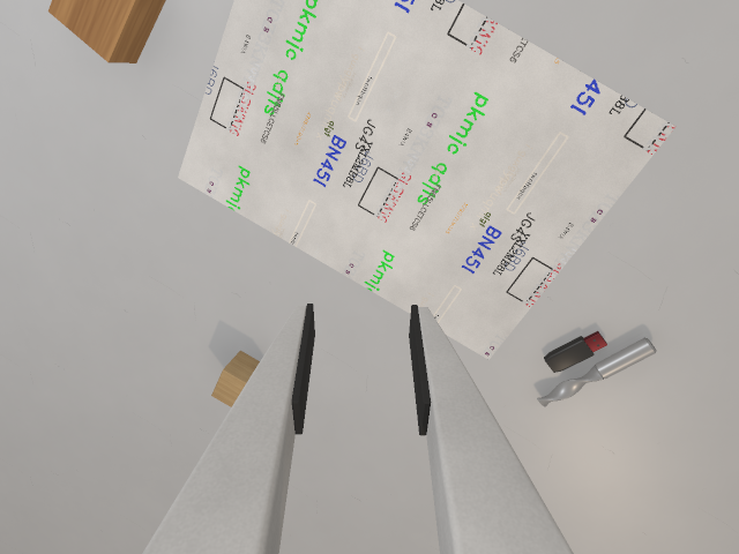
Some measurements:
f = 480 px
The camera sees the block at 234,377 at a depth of 42.3 centimeters.
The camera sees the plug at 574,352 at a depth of 36.9 centimeters.
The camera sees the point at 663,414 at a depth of 38.1 centimeters.
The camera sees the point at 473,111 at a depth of 32.8 centimeters.
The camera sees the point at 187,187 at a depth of 40.1 centimeters.
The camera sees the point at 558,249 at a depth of 35.1 centimeters.
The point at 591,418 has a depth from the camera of 39.7 centimeters.
